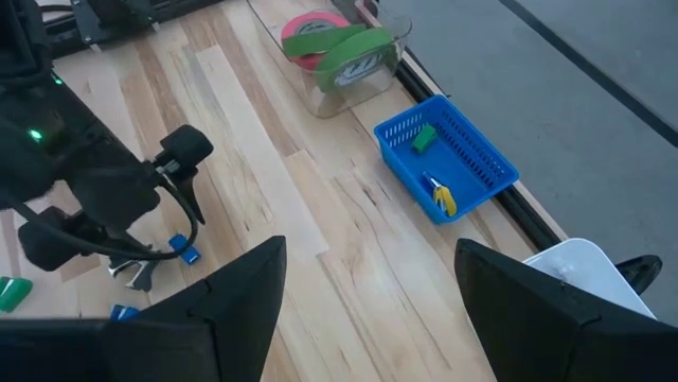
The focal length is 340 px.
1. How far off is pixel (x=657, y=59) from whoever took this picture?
About 173.4 cm
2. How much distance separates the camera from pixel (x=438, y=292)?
About 40.7 cm
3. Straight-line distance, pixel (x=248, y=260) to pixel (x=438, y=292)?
About 36.4 cm
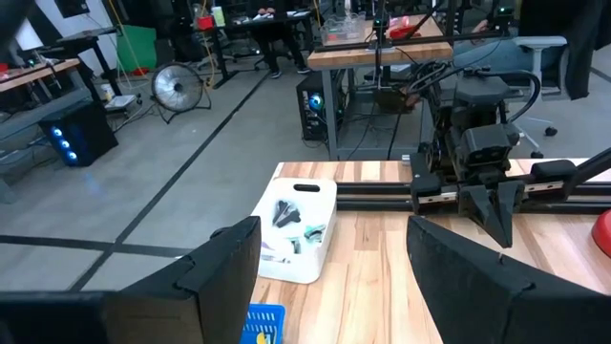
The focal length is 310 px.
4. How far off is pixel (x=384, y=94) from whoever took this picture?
About 243.3 cm
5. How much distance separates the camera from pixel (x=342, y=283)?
About 50.7 cm
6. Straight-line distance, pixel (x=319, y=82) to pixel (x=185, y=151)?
About 138.6 cm
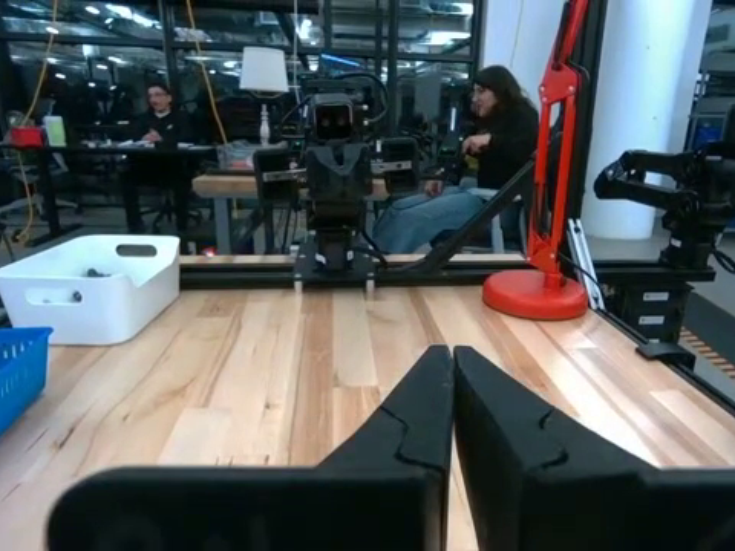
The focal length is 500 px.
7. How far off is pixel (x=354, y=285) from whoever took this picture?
About 76.3 cm
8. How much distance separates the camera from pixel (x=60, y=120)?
About 378.2 cm
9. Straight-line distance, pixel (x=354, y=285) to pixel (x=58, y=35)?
About 464.1 cm
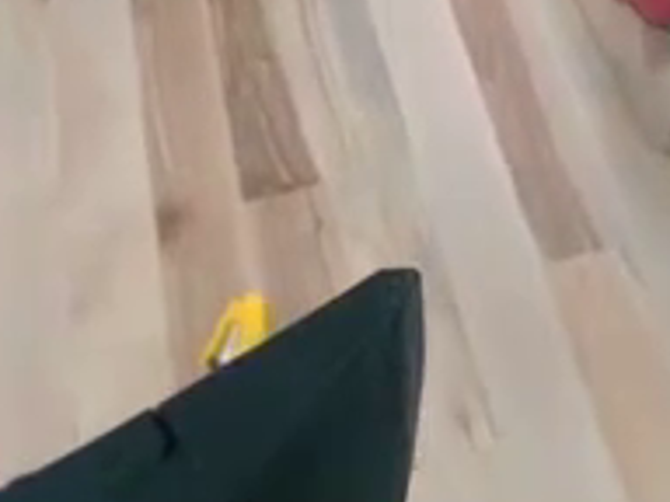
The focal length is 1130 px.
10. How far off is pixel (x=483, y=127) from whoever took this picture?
About 58.7 cm
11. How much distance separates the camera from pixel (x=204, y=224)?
About 59.3 cm
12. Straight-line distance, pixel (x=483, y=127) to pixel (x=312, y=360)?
About 51.1 cm
